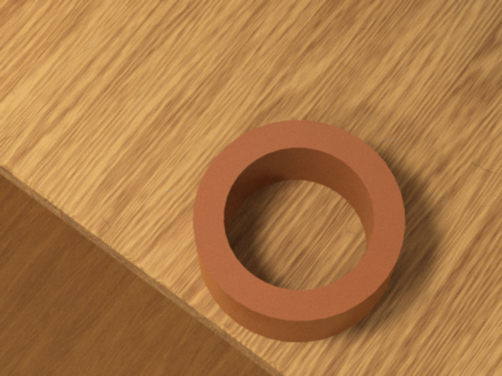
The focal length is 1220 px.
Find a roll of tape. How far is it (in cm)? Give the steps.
Position in the image: (311, 163)
Edge pixels: (298, 120), (298, 341)
Apparent size = 341 - 120 = 221 px
Real size ~ 11.5 cm
Depth = focal length * real size / apparent size = 1220 * 11.5 / 221 = 63.5 cm
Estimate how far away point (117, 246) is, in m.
0.659
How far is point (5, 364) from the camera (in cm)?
156.5
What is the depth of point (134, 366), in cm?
156.3
